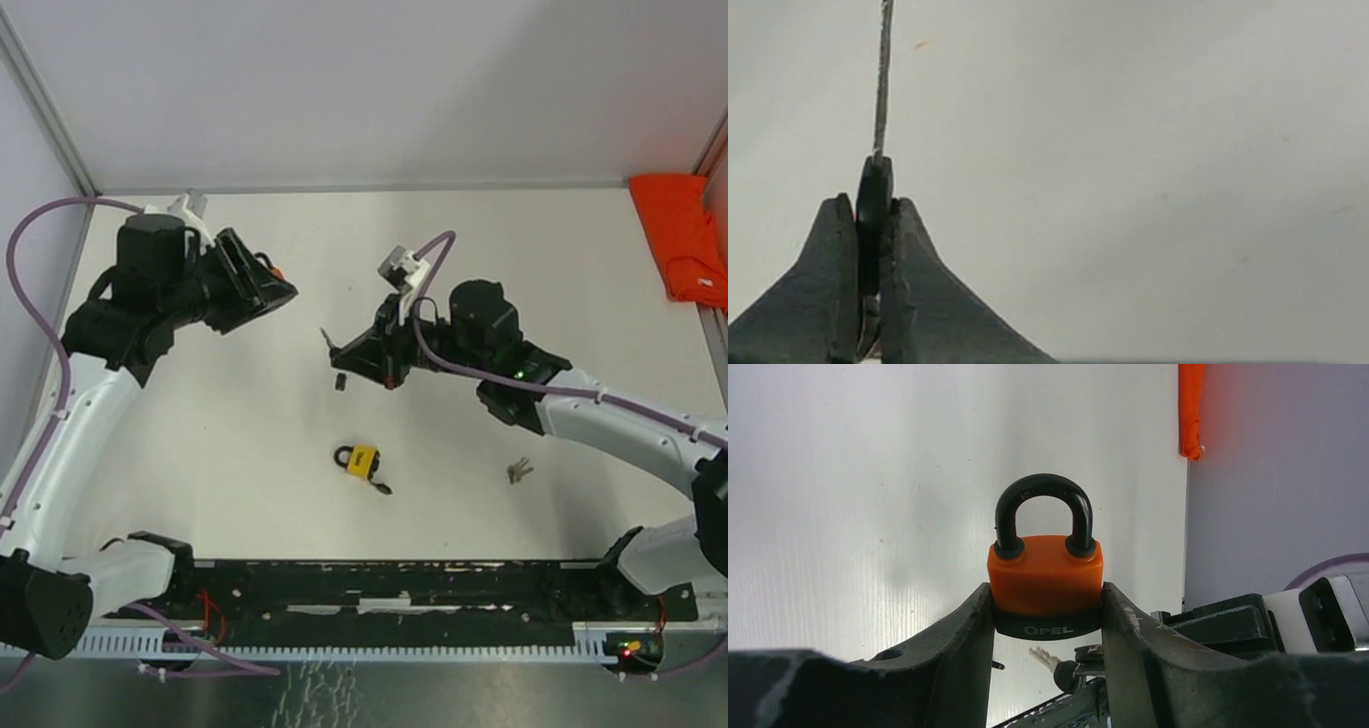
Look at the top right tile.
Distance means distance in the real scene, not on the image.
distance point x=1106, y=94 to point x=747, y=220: 8 inches
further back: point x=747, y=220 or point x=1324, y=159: point x=747, y=220
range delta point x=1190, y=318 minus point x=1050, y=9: -3 inches
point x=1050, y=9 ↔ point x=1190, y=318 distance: 7 inches
